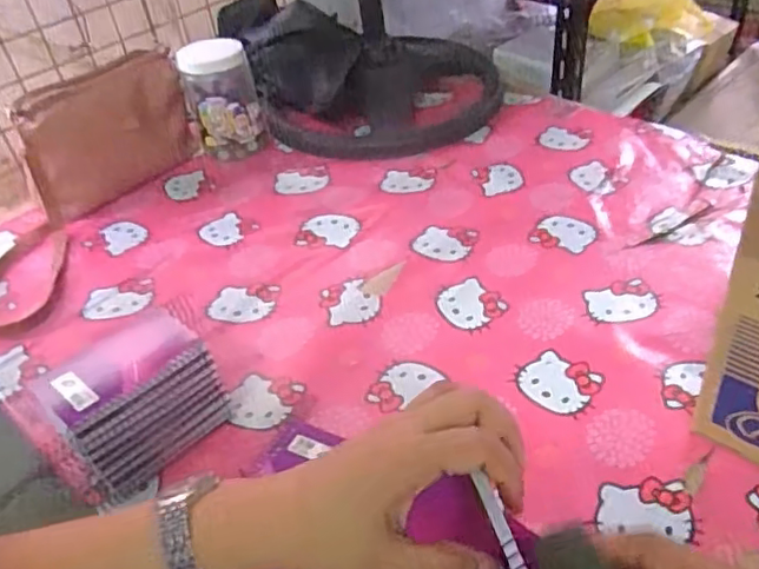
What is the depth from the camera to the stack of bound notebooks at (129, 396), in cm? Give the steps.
Edges: (62, 449), (212, 358)
Actual size parallel to the image plane ≈ 16.4 cm
Size in the image = √((212 − 62)² + (449 − 358)²) = 175 px
Focal length ≈ 700 px
Distance = focal length × actual size / size in the image = 700 × 16.4 / 175 = 65.6 cm
